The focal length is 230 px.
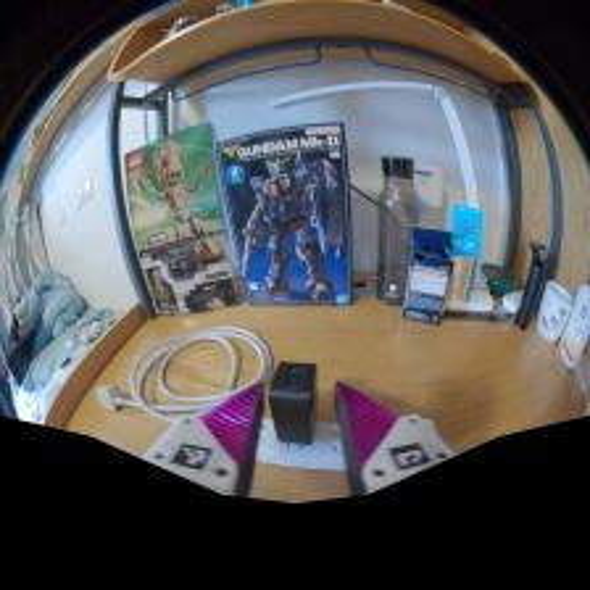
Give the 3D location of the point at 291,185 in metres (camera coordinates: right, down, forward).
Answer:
(-0.007, -0.156, 0.306)

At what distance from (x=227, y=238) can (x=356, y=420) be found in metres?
0.36

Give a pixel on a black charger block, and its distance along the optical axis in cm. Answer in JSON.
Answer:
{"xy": [293, 399], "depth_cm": 14.3}

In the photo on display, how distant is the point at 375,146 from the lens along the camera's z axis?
0.40 m

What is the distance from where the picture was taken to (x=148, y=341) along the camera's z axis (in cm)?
36.6

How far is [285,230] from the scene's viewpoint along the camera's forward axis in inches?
13.61

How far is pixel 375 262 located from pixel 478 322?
28.2 centimetres

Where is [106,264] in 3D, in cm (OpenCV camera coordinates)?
(-78.6, -12.3, 70.4)

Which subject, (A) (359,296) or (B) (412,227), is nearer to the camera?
(B) (412,227)

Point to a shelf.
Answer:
[317, 27]

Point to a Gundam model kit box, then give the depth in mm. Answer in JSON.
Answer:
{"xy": [285, 212], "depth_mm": 329}

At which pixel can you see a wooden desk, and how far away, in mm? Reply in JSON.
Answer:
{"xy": [449, 356], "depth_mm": 260}

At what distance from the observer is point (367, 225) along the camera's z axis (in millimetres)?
485

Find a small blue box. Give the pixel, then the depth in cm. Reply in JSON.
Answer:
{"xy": [425, 288], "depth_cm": 30.5}

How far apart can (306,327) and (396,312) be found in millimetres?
157

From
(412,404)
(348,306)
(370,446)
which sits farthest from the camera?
(348,306)

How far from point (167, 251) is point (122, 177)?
0.19 meters

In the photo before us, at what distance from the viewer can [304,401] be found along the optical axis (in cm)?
14.1

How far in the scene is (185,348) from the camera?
342 mm

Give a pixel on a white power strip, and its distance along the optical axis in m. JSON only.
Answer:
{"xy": [298, 454], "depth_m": 0.162}

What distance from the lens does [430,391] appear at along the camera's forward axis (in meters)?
0.22

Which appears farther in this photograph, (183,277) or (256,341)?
(183,277)

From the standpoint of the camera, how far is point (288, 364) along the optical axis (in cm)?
17.1
